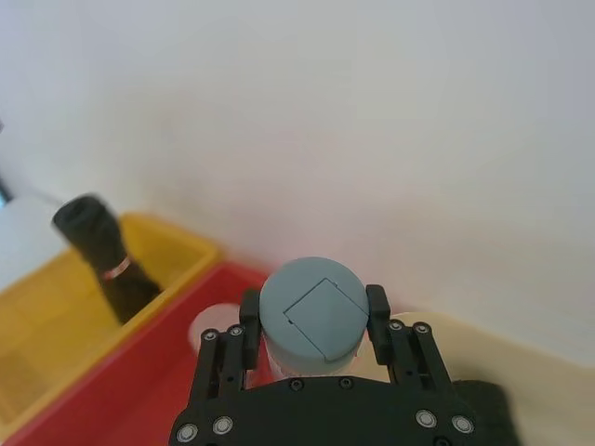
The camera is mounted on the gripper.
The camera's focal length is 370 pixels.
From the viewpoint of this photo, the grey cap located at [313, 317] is 6.2 in away.
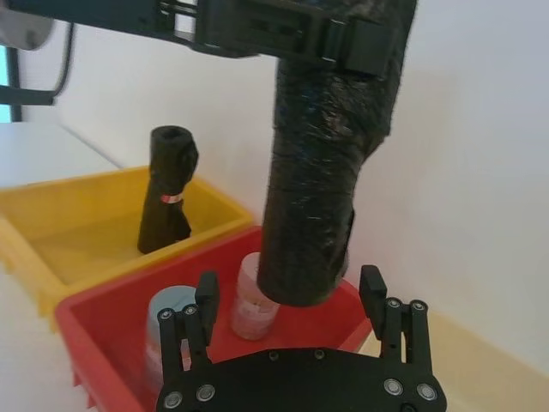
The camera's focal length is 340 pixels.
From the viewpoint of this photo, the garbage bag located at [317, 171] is 5.8 in away.
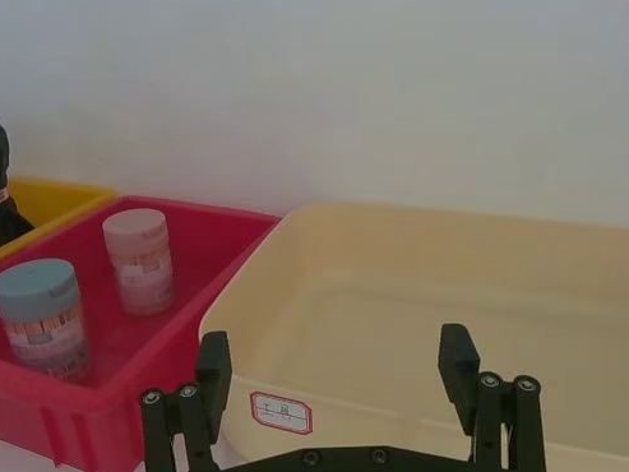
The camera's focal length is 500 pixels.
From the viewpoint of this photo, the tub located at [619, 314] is 15.9 in away.
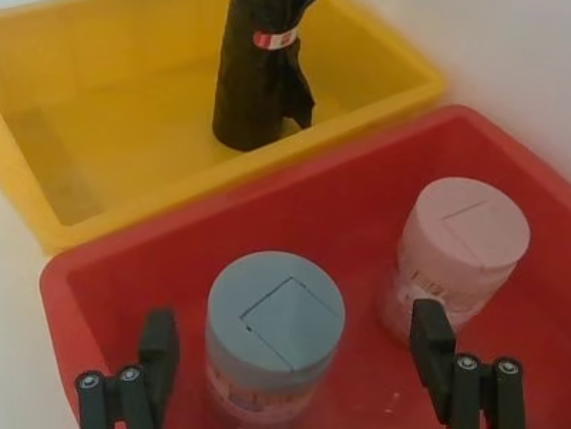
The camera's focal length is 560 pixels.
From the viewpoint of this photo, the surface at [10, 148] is 9.8 in away.
